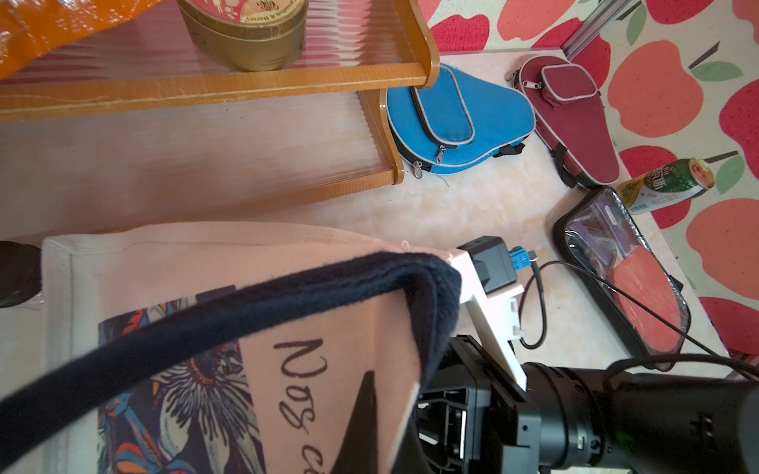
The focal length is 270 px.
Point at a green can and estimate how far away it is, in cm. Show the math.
Pixel: (670, 185)
Edge pixels: (659, 168), (673, 204)
Size in pixels = sqrt((673 - 659)^2 + (204 - 168)^2) = 39 px
True size: about 6.3 cm
Depth = focal length * true size / size in pixels = 270 * 6.3 / 39 = 43.6 cm
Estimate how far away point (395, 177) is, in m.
0.380
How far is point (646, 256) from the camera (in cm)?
46.5
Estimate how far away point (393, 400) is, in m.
0.076
